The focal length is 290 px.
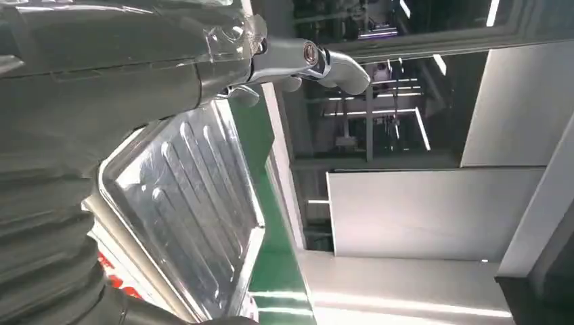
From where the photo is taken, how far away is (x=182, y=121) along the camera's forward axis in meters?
0.320

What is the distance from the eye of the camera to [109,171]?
215mm

